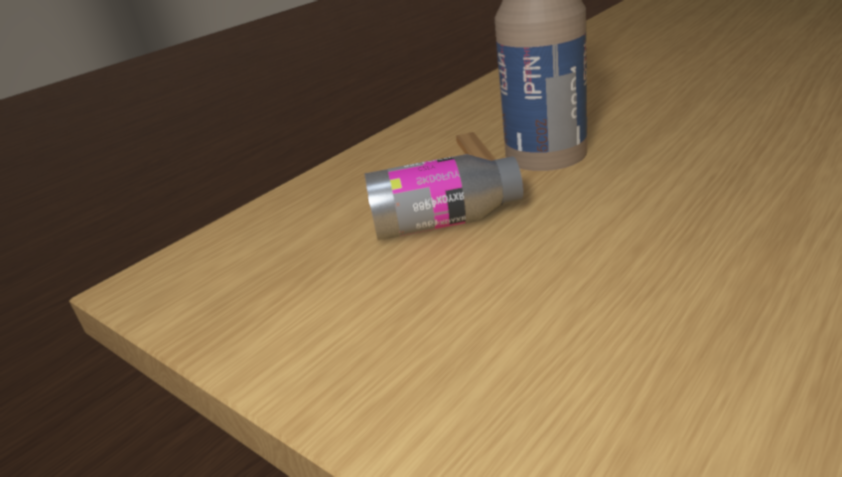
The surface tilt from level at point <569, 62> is 90 deg.
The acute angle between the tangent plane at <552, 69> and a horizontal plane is 90 deg.
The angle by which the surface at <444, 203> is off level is 81 deg.
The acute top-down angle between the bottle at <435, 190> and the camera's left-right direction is 8 deg.
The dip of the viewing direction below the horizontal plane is 30 deg.
